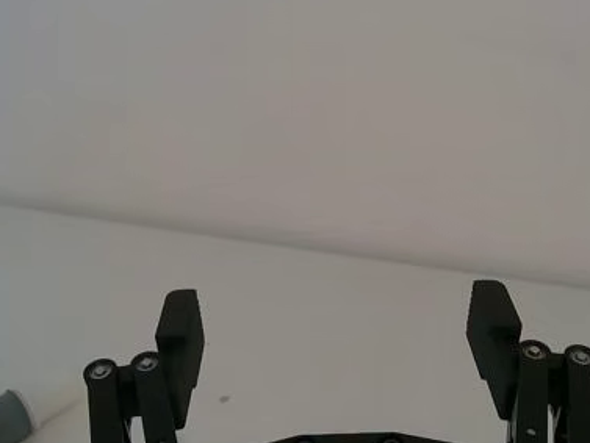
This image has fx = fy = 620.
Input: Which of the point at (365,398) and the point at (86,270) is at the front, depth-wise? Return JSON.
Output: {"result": "point at (365,398)"}
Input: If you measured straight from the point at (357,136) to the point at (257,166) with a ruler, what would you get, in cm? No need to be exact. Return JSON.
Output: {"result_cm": 8}
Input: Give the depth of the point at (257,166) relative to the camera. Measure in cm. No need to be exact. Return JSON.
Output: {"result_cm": 49}
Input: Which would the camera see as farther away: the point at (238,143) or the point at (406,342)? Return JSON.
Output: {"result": "point at (238,143)"}
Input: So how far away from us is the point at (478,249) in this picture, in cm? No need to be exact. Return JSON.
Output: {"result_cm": 48}
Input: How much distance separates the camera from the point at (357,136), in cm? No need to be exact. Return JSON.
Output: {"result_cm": 45}
